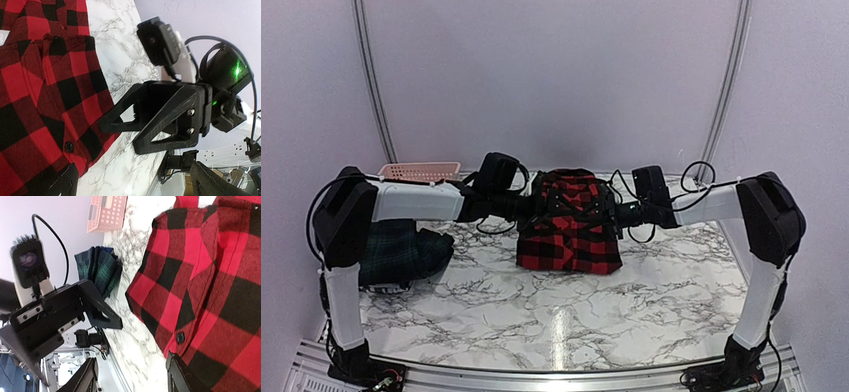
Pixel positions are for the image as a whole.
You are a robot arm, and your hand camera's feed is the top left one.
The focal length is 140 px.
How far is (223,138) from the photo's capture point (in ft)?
1.98

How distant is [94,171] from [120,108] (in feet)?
0.50

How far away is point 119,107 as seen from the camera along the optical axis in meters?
0.16

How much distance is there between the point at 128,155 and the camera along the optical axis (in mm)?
325

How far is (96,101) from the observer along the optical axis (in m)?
0.24

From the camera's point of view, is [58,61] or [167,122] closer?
[167,122]

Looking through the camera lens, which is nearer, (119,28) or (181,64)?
(181,64)

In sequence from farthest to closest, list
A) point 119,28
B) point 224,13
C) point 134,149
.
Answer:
point 224,13 → point 119,28 → point 134,149

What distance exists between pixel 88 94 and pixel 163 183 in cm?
46.0

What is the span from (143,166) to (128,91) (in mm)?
292

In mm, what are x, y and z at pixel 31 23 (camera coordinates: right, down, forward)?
(-142, -108, 135)

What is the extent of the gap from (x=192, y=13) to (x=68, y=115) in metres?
0.60

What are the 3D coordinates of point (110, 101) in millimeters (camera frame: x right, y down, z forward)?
(-44, 0, 265)

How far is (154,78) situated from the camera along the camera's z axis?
534 mm

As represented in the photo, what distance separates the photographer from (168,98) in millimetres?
165

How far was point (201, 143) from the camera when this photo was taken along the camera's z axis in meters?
0.67

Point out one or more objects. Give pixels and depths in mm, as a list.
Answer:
- shirt [40,81]: 135 mm

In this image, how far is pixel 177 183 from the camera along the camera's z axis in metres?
0.66
